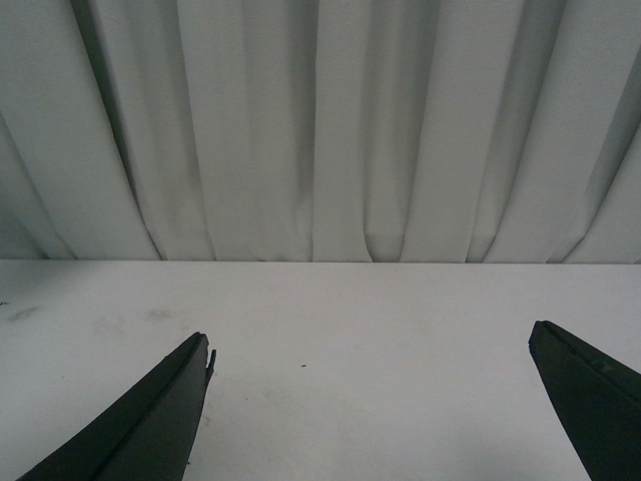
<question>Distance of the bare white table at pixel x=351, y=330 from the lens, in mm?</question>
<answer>It's about 482 millimetres away.</answer>
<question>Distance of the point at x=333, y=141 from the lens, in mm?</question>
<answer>It's about 478 millimetres away.</answer>
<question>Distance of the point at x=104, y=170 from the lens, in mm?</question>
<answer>It's about 512 millimetres away.</answer>
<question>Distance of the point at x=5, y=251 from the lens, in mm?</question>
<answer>It's about 616 millimetres away.</answer>
